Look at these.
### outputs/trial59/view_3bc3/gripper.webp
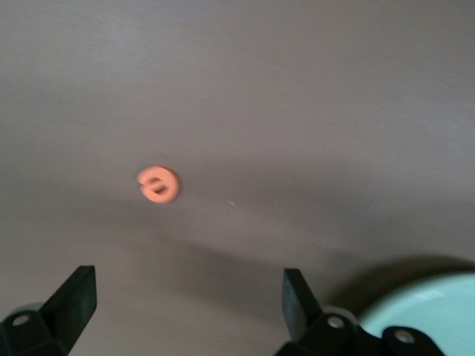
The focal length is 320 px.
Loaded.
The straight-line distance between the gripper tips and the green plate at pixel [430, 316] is 18.5 centimetres.
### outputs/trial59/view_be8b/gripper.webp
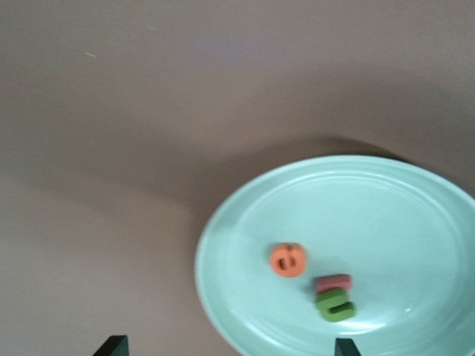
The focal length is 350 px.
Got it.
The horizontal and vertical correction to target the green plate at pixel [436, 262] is 12.8 centimetres right and 2.4 centimetres up.
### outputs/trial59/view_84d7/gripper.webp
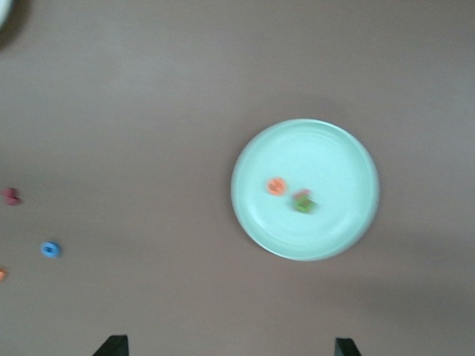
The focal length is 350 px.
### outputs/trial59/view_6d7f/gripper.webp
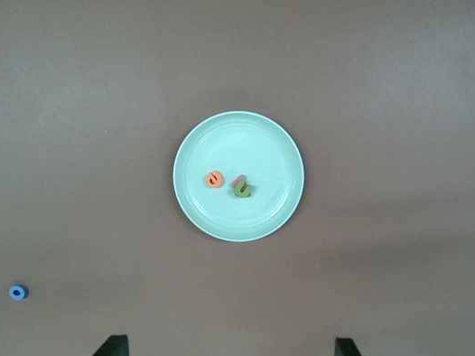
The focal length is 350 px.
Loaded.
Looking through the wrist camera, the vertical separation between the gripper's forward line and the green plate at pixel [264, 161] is 10.2 centimetres up.
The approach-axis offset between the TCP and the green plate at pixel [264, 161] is 39.4 centimetres.
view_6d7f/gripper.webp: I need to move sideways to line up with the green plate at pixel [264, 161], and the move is 2.6 centimetres right.
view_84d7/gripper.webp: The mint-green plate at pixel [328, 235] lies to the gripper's right.
